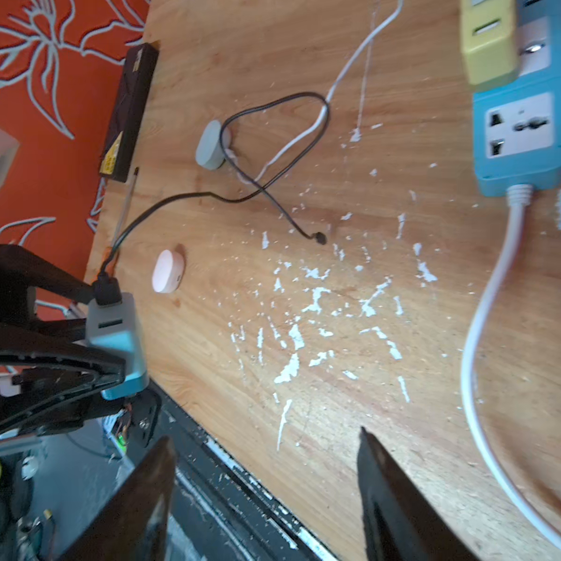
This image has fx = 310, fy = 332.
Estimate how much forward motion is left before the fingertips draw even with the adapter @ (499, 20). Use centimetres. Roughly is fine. 16 centimetres
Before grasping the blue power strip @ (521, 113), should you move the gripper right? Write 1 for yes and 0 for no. 1
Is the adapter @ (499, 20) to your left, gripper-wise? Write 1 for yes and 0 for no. 0
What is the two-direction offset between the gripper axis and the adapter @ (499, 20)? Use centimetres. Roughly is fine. 13 centimetres right, then 13 centimetres up
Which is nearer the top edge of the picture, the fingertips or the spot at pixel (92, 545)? the fingertips
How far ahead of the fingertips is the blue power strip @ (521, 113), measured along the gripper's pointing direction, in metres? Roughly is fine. 0.17 metres
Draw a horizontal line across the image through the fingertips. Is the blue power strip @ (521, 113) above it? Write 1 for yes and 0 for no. 1
